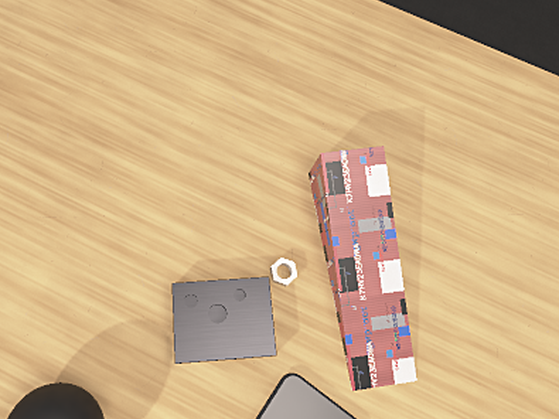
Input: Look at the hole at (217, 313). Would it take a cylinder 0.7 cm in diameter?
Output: Yep.
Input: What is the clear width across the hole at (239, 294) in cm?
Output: Approximately 0.9 cm.
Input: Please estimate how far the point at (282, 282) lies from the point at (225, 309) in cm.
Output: Approximately 5.1 cm.
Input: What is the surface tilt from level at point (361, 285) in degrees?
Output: Approximately 16 deg.
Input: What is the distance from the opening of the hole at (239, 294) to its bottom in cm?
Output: Approximately 0.3 cm.
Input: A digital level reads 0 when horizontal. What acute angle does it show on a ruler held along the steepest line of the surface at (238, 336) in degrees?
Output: Approximately 0 deg.
